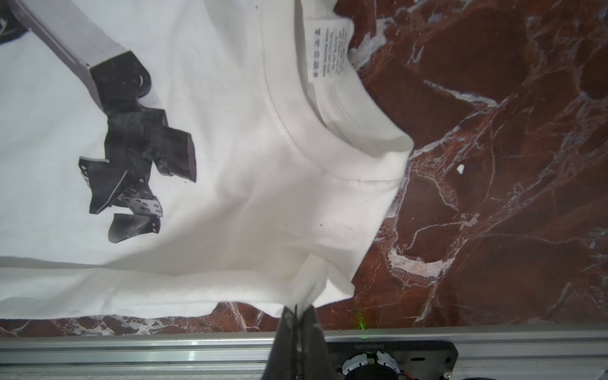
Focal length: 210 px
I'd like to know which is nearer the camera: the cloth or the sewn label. the sewn label
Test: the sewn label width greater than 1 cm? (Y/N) Y
